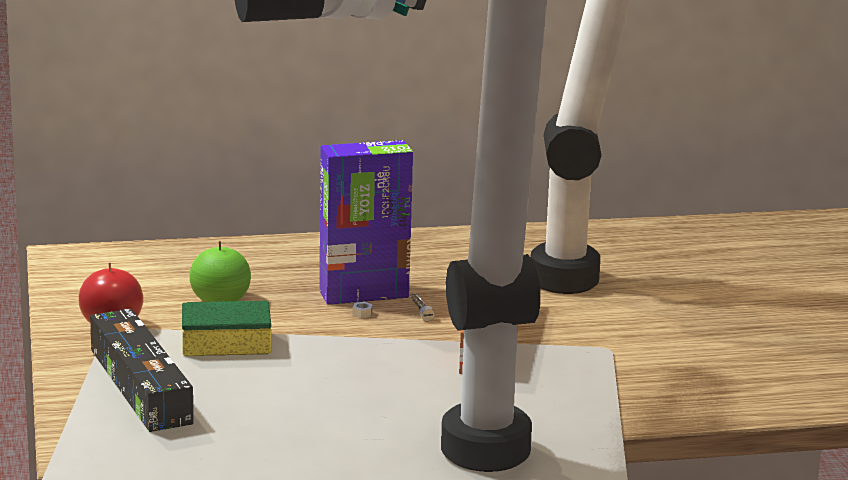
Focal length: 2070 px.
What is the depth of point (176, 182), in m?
2.49
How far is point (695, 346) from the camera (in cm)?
211.8
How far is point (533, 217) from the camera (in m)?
2.60
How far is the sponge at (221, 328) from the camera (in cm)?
204.6
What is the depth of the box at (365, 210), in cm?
224.0
